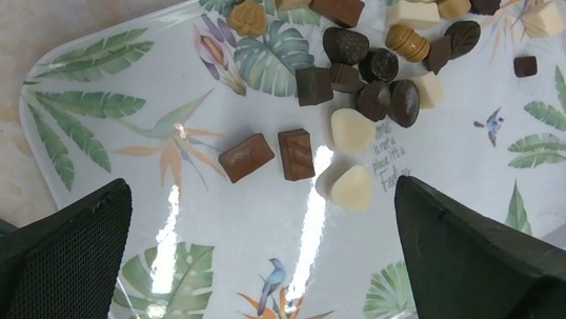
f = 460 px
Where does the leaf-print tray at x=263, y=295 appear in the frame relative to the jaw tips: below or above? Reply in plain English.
The leaf-print tray at x=263, y=295 appears below the jaw tips in the frame.
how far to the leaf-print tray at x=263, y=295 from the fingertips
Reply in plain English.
The leaf-print tray at x=263, y=295 lies roughly 22.0 cm from the fingertips.
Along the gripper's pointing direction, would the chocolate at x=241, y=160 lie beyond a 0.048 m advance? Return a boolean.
True
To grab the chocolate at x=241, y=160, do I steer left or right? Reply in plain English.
The chocolate at x=241, y=160 lies to the gripper's left.
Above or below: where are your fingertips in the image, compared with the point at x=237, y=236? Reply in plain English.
In the image, the fingertips are above the point at x=237, y=236.
